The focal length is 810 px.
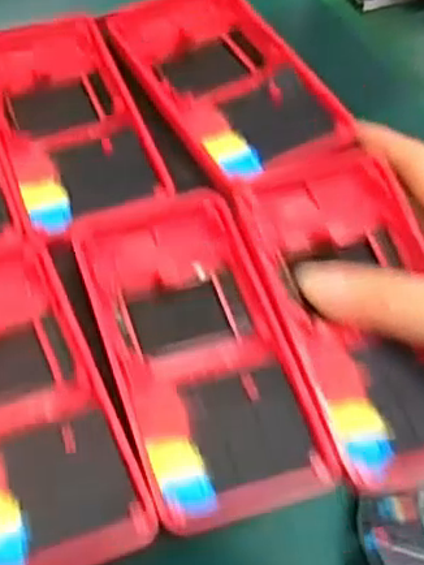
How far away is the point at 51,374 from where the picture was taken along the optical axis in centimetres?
28.7

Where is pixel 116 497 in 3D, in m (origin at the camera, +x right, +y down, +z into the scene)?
(-0.031, 0.070, 0.254)

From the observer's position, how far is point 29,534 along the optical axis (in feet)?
0.806

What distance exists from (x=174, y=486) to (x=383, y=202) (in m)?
0.137

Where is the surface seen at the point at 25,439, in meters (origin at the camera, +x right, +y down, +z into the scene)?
(-0.062, 0.053, 0.261)

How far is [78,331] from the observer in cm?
28.5

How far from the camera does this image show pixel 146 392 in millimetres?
281

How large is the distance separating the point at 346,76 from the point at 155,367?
0.611 m

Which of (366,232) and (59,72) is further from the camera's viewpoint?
(59,72)

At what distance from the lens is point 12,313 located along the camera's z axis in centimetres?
29.8

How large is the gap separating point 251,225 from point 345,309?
47 millimetres

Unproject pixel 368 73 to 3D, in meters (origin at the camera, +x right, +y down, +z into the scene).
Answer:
(0.145, -0.192, 0.811)

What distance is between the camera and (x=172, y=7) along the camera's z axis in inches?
15.85

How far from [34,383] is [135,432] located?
1.76 inches

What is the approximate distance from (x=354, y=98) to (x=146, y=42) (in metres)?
0.470

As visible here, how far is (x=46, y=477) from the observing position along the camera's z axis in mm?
256

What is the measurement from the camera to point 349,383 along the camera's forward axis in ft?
0.946

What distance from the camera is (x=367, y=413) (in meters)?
0.283

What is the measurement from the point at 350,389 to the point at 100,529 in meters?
0.101
